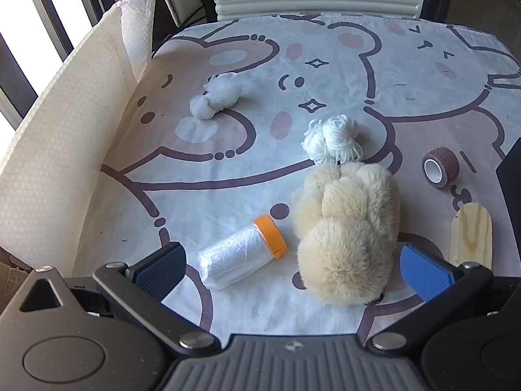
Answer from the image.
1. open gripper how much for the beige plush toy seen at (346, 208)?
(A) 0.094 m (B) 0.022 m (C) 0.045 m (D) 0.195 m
A
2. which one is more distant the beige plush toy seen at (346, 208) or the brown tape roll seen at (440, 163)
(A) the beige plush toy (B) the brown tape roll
B
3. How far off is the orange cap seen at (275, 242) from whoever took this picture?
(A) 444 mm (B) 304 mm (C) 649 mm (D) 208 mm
B
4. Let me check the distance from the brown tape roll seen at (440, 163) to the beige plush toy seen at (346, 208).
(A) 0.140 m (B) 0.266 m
A
